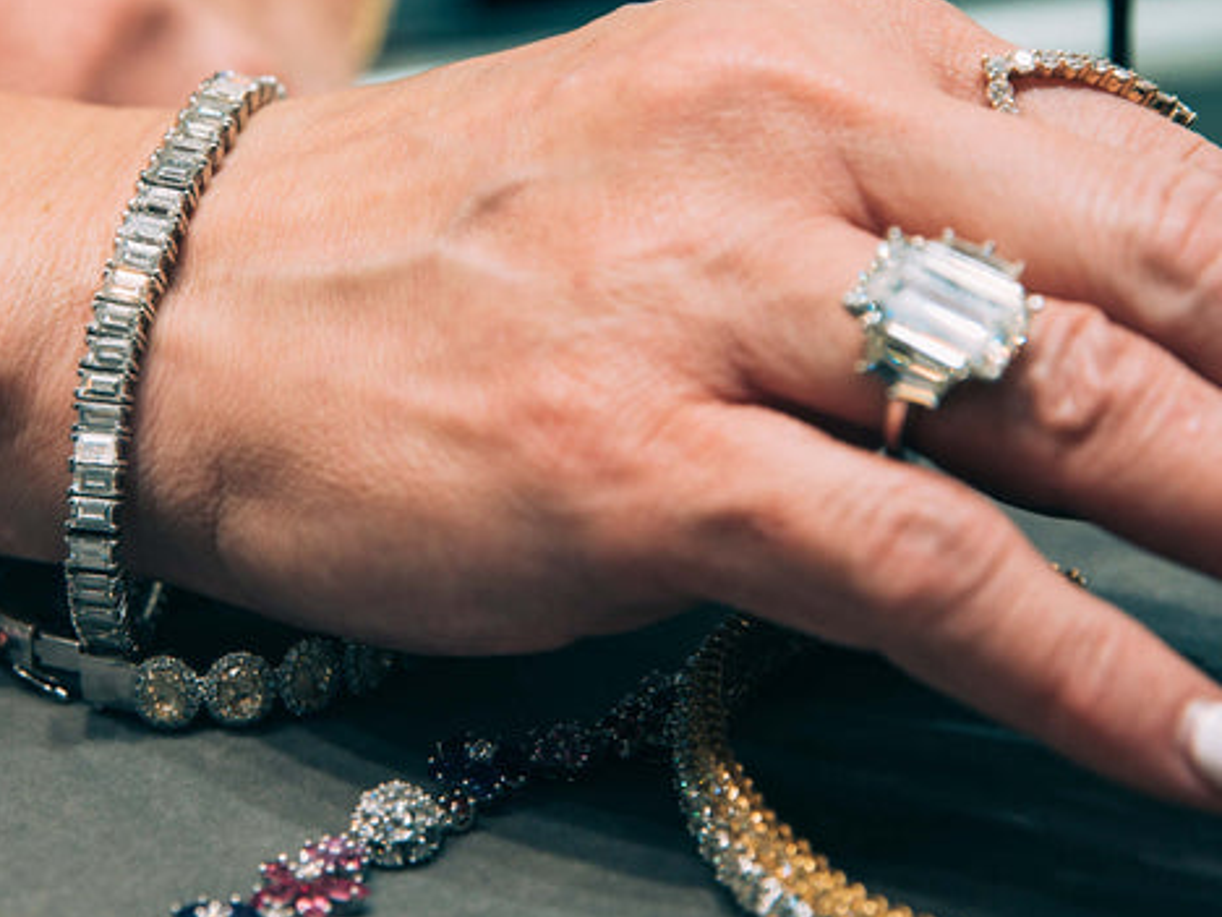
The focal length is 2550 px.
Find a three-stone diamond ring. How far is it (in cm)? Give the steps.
Location: (936, 320)
Edges: (883, 440), (990, 244)
Apparent size = √((990 − 883)² + (440 − 244)²) = 223 px
Actual size ≈ 2.3 cm
Depth = focal length × actual size ÷ apparent size = 2550 × 2.3 ÷ 223 = 26.3 cm
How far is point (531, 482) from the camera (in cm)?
26.7
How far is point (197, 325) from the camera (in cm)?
28.9
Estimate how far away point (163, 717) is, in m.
0.288
